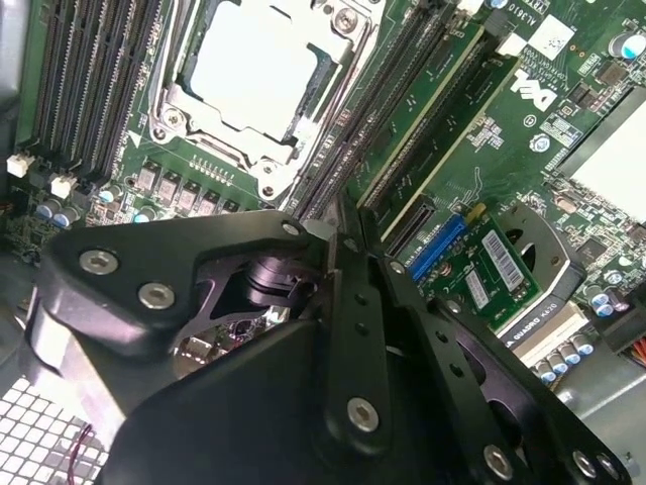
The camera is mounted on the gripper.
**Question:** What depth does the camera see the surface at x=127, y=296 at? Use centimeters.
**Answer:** about 6.8 cm

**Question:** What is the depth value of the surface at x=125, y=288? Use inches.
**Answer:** about 2.7 in

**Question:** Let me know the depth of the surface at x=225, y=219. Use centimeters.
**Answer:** about 10.6 cm

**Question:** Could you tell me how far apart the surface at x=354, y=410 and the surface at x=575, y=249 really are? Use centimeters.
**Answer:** about 18.3 cm

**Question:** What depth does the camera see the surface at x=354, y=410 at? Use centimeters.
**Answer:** about 6.6 cm

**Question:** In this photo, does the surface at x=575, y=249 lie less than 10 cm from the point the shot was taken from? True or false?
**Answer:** false

